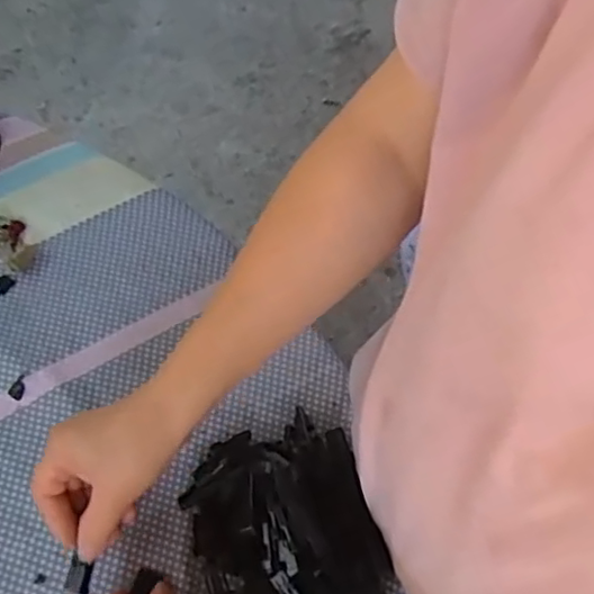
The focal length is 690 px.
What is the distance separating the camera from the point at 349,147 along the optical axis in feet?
1.288

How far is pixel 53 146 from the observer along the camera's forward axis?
1.978ft

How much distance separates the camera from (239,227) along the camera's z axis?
157.8 centimetres

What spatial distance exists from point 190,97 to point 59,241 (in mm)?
1297

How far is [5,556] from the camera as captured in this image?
1.414ft

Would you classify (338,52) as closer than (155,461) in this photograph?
No

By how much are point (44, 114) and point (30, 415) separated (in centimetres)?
143.5

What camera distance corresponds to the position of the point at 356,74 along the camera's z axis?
183.3 centimetres

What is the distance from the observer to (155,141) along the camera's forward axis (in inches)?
66.55

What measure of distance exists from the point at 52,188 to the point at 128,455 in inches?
11.59

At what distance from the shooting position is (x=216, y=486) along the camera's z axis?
452 millimetres

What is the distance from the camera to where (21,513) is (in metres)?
0.447

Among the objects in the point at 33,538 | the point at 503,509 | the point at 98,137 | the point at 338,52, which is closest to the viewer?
the point at 503,509

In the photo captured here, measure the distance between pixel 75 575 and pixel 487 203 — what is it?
1.083ft

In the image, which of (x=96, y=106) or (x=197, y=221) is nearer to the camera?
(x=197, y=221)

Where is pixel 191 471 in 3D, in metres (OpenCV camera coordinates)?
(-0.072, 0.119, 0.461)

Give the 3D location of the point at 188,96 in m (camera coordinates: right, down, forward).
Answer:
(-0.280, -0.514, 1.770)

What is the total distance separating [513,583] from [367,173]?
0.221 metres

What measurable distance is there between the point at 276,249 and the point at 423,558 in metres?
0.183

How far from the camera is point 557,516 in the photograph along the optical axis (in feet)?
0.736

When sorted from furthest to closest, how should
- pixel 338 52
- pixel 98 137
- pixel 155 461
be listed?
pixel 338 52 → pixel 98 137 → pixel 155 461

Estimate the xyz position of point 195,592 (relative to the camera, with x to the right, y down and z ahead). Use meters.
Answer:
(-0.066, 0.191, 0.433)

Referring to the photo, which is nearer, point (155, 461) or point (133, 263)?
point (155, 461)
